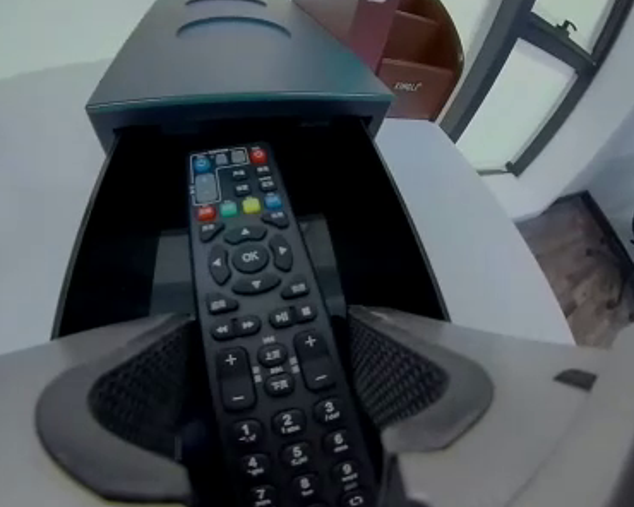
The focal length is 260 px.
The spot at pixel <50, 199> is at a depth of 4.3 inches.
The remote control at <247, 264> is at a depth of 3.8 inches.
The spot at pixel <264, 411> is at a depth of 3.3 inches.
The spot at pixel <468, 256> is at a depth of 6.7 inches.
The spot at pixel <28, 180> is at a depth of 4.2 inches.
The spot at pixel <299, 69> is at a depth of 4.4 inches.
